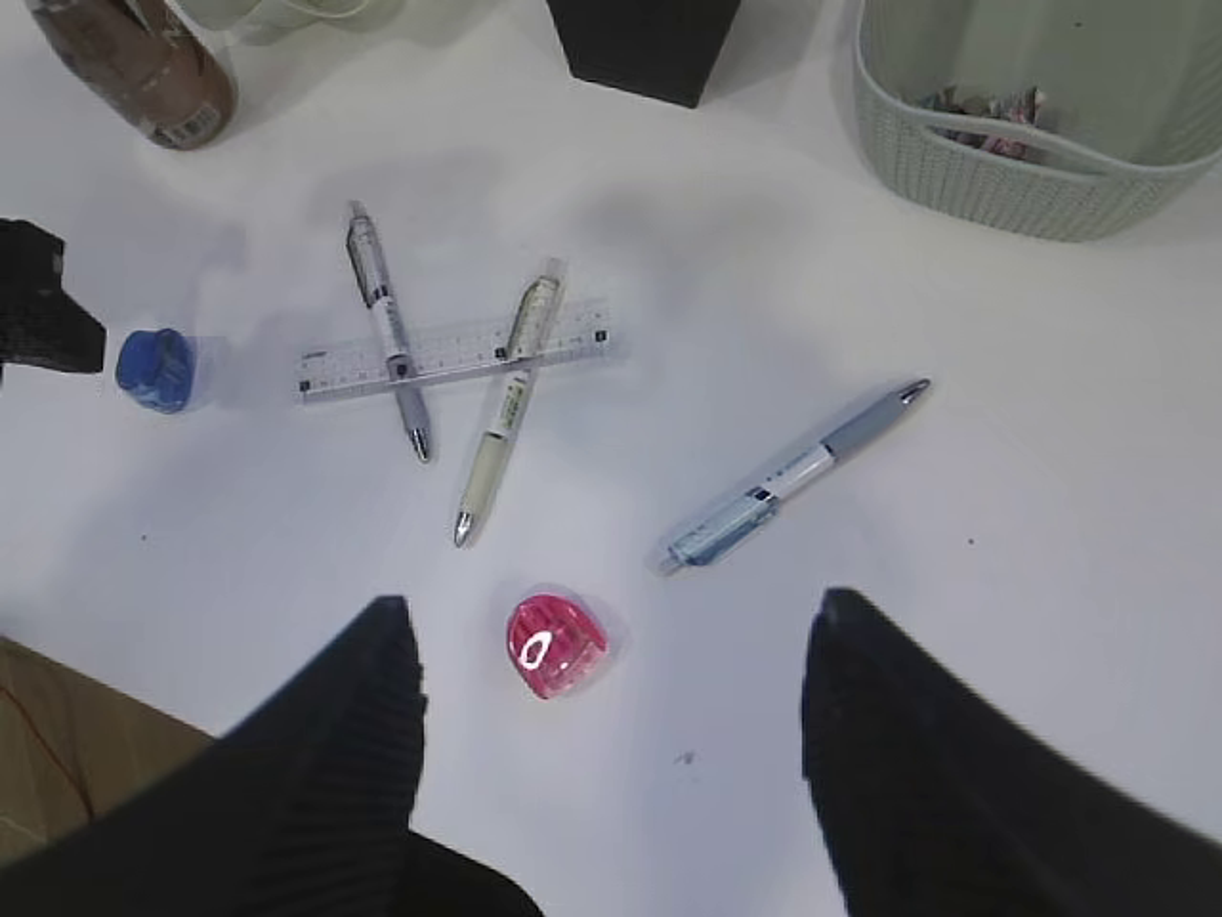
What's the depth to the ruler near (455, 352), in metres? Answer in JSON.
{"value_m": 0.463}

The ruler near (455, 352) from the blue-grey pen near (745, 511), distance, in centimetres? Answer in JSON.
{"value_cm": 16.3}

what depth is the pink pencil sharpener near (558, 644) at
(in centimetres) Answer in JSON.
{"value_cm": 40.4}

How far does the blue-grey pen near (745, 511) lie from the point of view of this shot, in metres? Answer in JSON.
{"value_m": 0.413}

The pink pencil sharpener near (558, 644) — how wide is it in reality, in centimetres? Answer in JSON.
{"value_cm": 3.9}

